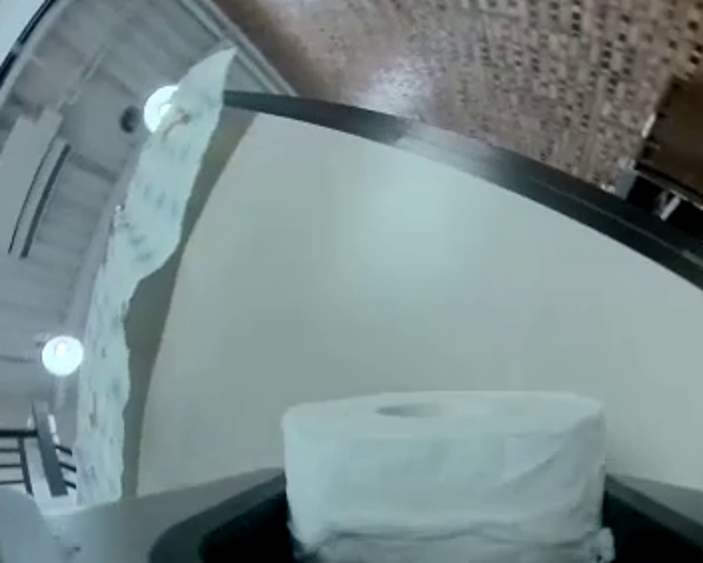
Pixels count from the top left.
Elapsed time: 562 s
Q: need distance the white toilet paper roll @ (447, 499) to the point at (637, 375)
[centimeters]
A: Around 14.9 centimetres, point to point.
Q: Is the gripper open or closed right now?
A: Open, around a white roll
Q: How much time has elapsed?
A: 562 s
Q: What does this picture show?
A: A tilted close-up shows a white paper roll between dark gripper parts, with a pale dark-edged surface, a patterned strip of paper or cloth, and a room with round lights beyond.
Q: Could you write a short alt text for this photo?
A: A wrist-camera view of a white paper roll at the gripper, with a pale surface behind it.
